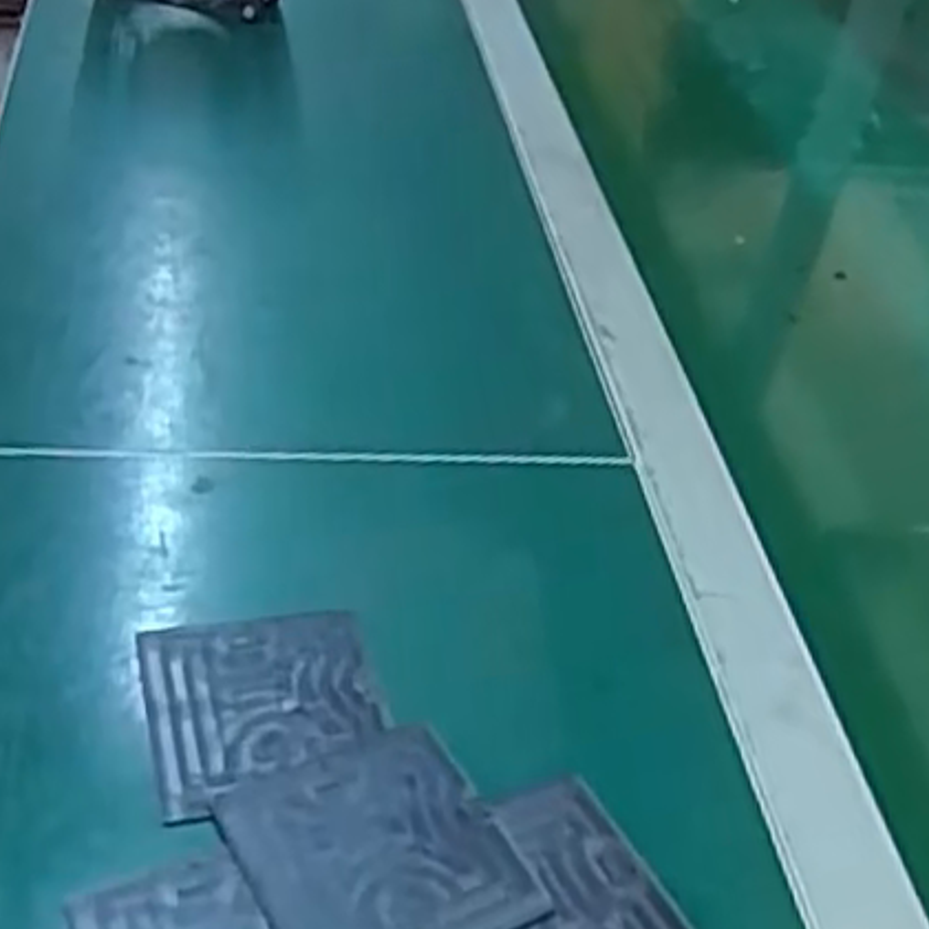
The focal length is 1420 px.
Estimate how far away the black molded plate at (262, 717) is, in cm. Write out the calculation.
Edges: (150, 750), (381, 704)
Actual span ≈ 8.0 cm
Span in pixels = √((381 − 150)² + (750 − 704)²) = 236 px
Distance = focal length × actual span ÷ span in pixels = 1420 × 8.0 ÷ 236 = 48.1 cm
